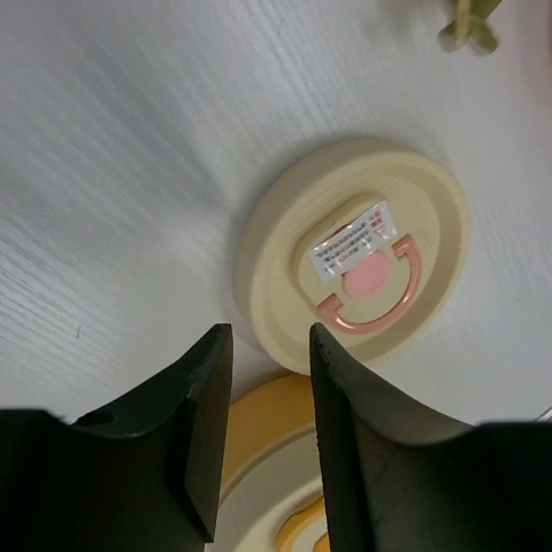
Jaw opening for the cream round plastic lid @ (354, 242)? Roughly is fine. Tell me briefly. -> Maybe 108 mm.
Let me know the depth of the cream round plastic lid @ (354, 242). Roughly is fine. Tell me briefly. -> Depth: 192 mm.
